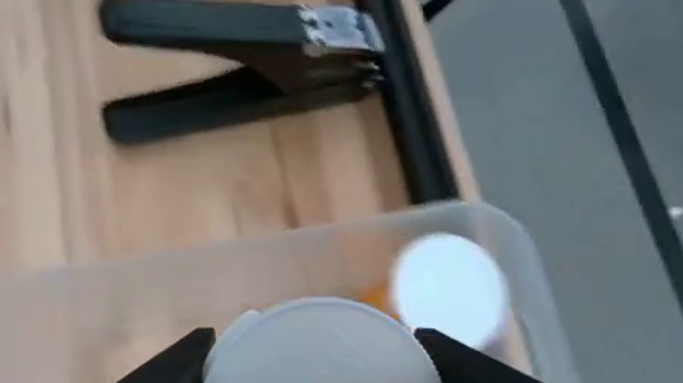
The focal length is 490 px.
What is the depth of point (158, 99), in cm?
25.5
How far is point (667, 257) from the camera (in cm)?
121.5
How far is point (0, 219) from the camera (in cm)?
24.3
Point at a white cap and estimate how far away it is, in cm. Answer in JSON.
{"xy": [447, 289], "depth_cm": 18.1}
